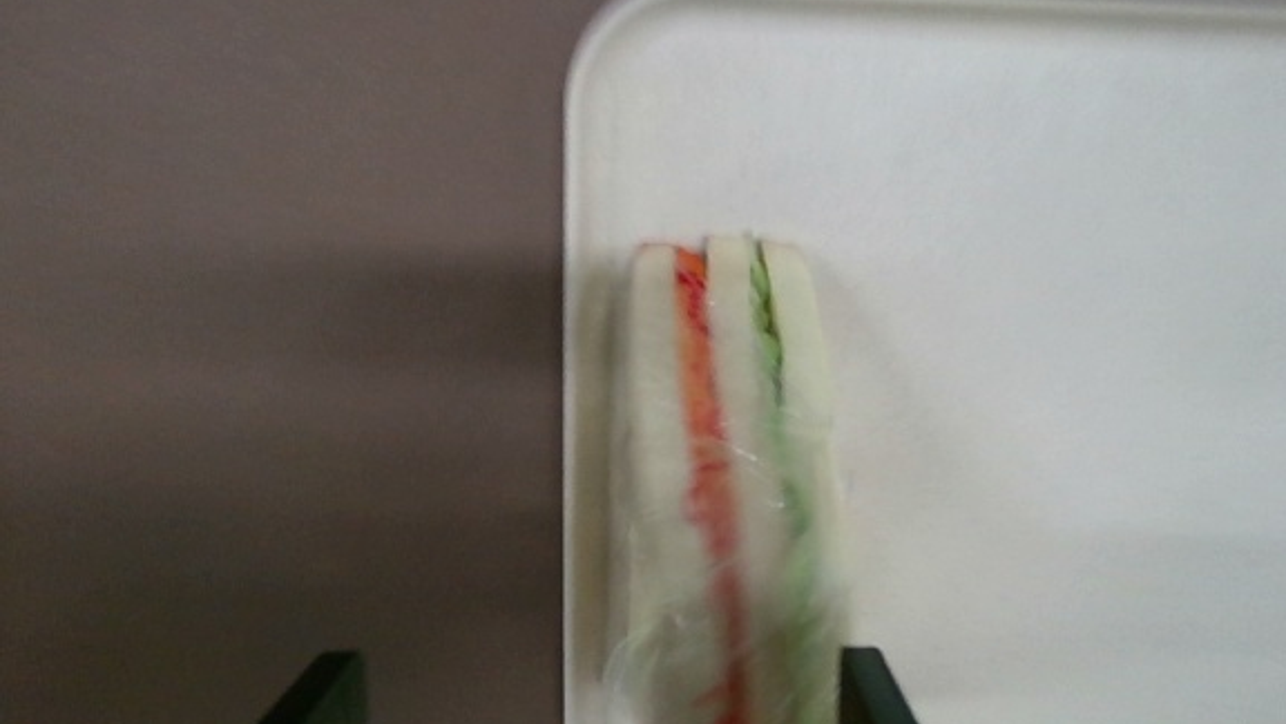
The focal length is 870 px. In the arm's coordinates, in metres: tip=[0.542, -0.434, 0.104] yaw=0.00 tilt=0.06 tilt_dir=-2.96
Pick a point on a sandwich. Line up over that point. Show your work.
Sandwich: pixel (726, 541)
Going straight down, the gripper lands at: (656, 651)
Error right in the picture: about 0.013 m
Error up in the picture: about 0.019 m
Picture right, in the arm's axes = (cos(yaw), sin(yaw)) = (cos(0.00), sin(0.00)) = (1.000, 0.000)
Picture up, in the arm's axes = (-sin(yaw), cos(yaw)) = (0.000, 1.000)
Move = error right * picture right + error up * picture up = 0.013 * (1.000, 0.000) + 0.019 * (0.000, 1.000) = (0.013, 0.019) m
New position = tip + move = (0.542, -0.434) + (0.013, 0.019) = (0.555, -0.415) m
Distance to move = sqrt(0.013^2 + 0.019^2) = 0.023 m
Lined up before moving (within 0.02 m)? 0.023 >= 0.02, so no
